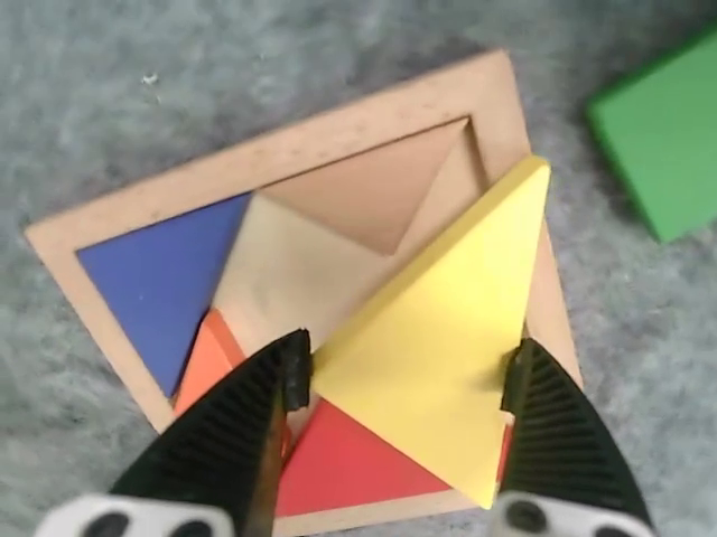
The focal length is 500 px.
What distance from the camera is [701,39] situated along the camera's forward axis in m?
0.101

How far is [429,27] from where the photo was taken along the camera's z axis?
0.108 meters

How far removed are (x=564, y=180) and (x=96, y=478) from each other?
0.592ft

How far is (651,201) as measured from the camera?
4.48 inches

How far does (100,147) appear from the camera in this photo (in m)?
0.123

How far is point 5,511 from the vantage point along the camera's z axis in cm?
19.0

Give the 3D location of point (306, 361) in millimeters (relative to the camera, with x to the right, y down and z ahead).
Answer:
(-14, 21, 115)

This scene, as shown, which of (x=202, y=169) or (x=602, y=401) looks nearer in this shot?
(x=202, y=169)

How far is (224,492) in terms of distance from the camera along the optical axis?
0.080 metres

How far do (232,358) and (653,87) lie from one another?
0.121 meters

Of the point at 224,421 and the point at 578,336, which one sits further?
the point at 578,336

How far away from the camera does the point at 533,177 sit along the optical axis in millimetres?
107

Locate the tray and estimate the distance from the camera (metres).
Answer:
(337, 133), 0.113 metres

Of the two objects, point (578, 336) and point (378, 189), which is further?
point (578, 336)

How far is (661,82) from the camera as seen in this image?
102mm

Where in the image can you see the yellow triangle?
(443, 337)

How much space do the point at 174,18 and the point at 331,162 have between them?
0.045m

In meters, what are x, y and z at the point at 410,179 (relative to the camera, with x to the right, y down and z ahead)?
(0.010, -0.021, 0.118)

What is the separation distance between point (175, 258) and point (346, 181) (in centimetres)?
5.0
